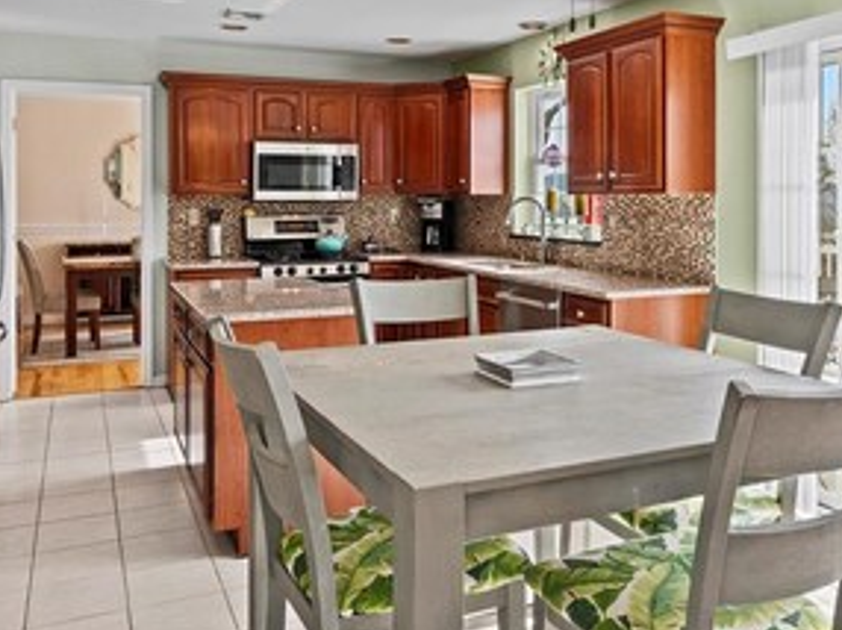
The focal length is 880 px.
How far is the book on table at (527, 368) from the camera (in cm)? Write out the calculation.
Edge pixels: (476, 372), (578, 365)
Real span ≈ 24.6 cm
Span in pixels = √((578 − 476)² + (372 − 365)²) = 102 px
Distance from the camera = focal length × real span ÷ span in pixels = 880 × 24.6 ÷ 102 = 212.2 cm
